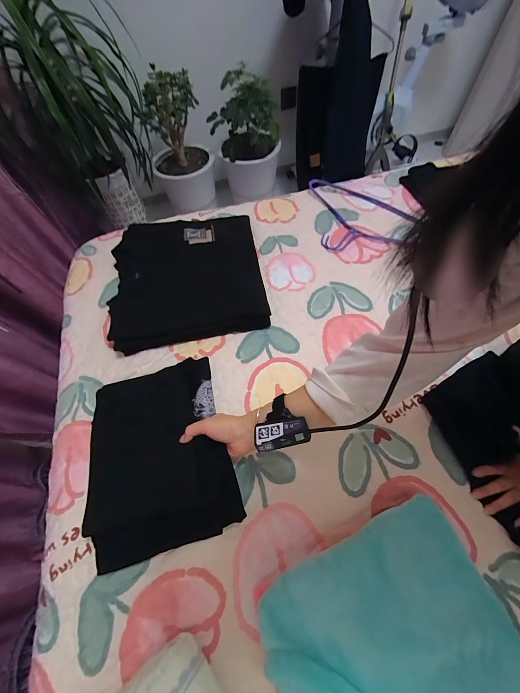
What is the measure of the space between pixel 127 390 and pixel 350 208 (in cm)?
73.8

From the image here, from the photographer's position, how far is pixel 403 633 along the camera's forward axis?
314 millimetres

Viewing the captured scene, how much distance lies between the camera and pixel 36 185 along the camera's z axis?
1161 mm

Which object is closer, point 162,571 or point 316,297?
point 162,571

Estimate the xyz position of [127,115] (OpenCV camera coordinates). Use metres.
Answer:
(-0.521, -0.905, 1.055)

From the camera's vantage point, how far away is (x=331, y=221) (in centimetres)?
73.2

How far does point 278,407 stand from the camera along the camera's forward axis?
0.387 metres

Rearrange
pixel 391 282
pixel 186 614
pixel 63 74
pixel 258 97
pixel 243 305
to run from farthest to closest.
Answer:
pixel 258 97
pixel 63 74
pixel 391 282
pixel 243 305
pixel 186 614

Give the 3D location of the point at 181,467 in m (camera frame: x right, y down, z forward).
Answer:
(-0.126, 0.193, 0.430)

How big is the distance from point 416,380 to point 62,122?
1.272m

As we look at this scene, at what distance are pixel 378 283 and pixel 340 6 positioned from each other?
148.5 centimetres

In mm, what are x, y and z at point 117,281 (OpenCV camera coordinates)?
(-340, -156, 643)

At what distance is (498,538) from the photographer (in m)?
0.400

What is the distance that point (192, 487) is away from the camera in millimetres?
418

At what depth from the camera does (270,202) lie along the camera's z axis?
2.581ft

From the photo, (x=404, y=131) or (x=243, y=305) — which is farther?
(x=404, y=131)

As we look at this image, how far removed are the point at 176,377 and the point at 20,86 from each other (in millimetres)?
1243

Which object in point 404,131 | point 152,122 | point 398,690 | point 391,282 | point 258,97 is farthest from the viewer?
point 404,131

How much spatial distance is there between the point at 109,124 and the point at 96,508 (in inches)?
48.53

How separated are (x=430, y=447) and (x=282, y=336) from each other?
13.06 inches

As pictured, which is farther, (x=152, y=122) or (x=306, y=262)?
(x=152, y=122)

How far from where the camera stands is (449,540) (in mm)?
348

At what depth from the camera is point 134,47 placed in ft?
2.834
